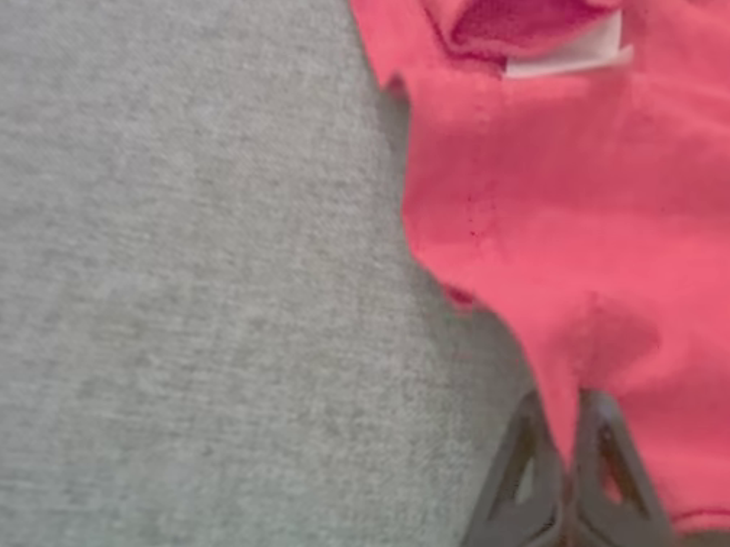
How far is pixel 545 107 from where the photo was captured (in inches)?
5.05

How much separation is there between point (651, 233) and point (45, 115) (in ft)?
0.36

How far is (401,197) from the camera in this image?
0.14 metres

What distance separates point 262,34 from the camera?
15.8 centimetres

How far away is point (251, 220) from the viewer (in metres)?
0.13

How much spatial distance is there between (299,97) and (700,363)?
0.09 m

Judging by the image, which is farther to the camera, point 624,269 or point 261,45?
point 261,45

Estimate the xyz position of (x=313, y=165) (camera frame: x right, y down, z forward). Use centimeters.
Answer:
(-0.8, -1.9, 13.8)

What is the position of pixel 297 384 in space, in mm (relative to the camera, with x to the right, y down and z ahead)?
(-10, 17, 114)

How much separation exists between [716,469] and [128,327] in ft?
0.31

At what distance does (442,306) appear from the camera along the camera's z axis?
12.2cm

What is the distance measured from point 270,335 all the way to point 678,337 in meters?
0.07

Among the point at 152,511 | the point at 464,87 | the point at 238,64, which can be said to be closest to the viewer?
the point at 152,511

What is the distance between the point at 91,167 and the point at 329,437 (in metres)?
0.06

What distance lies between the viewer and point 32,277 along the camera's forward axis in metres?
0.12

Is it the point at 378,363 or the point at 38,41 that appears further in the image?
the point at 38,41

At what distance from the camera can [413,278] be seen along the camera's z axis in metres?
0.12

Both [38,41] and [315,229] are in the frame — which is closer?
[315,229]

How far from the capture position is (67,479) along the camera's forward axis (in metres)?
0.11

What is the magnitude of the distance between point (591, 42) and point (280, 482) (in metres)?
0.10

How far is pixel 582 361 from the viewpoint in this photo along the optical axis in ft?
0.35

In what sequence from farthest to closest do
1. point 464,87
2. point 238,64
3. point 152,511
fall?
point 238,64 > point 464,87 > point 152,511

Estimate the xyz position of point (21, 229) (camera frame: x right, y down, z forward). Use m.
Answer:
(-0.052, -0.006, 0.128)
